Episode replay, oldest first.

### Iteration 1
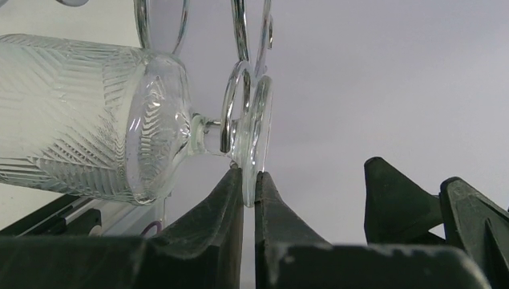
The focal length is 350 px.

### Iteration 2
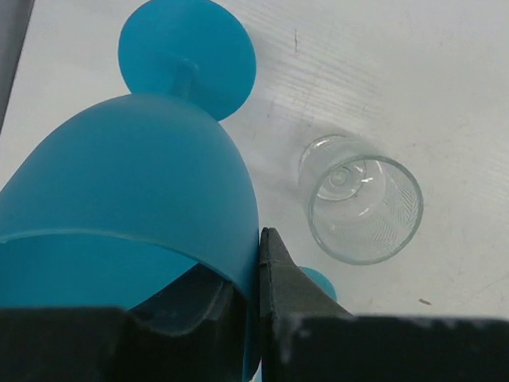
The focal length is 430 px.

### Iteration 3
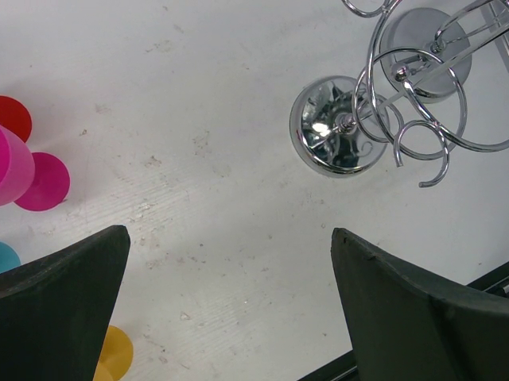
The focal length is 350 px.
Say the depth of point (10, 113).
Roughly 0.416 metres.

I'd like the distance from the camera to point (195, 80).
Roughly 0.471 metres.

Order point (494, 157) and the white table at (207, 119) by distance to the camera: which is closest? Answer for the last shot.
The white table at (207, 119).

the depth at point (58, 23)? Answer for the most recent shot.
Roughly 0.440 metres.

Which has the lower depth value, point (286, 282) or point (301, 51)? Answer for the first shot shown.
Point (286, 282).

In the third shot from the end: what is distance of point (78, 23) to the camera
Roughly 0.390 metres.

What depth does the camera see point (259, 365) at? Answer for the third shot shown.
Roughly 0.455 metres.

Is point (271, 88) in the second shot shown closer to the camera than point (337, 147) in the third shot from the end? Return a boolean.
True

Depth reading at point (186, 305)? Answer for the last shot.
Roughly 0.443 metres.

